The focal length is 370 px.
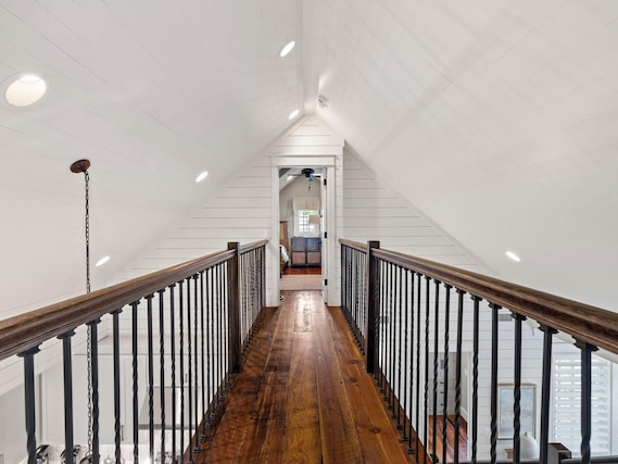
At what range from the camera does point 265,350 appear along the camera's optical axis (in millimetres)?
3331

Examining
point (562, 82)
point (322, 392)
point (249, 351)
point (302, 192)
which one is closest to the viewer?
point (562, 82)

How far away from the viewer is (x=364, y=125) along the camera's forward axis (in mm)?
4098

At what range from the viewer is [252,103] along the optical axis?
3.29 metres

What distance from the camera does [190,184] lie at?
407cm

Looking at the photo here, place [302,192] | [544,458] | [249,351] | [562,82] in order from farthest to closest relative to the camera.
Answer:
[302,192] → [249,351] → [562,82] → [544,458]

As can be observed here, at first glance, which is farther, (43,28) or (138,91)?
(138,91)

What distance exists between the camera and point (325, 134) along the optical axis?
5.23 m

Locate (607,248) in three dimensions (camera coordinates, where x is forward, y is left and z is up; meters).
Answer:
(2.69, -2.13, -0.12)

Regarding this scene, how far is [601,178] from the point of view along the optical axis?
2.06 meters

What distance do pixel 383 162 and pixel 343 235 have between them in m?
1.20

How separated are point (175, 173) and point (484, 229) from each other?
328 centimetres

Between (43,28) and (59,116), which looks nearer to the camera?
(43,28)

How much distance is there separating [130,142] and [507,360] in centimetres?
572

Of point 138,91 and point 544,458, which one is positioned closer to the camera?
point 544,458

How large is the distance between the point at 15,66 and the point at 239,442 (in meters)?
1.91

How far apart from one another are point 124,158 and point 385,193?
3771 millimetres

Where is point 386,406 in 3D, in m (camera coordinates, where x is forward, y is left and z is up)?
(2.25, -0.46, -1.05)

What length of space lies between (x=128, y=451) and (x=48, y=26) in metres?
5.00

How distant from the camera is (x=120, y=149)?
2400mm

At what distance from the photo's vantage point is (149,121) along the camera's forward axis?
2.33 meters

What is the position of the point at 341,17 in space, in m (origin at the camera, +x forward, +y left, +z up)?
(2.54, -0.22, 1.45)

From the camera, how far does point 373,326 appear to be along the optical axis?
275 centimetres
